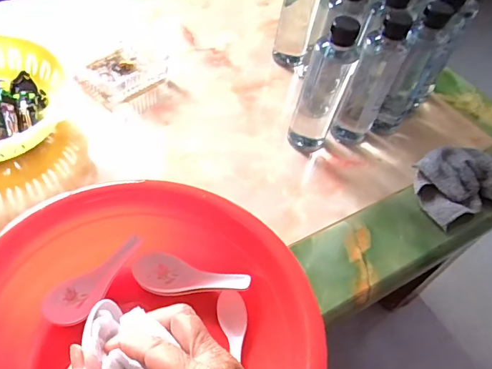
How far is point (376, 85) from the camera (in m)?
0.530
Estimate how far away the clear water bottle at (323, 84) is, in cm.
52.6
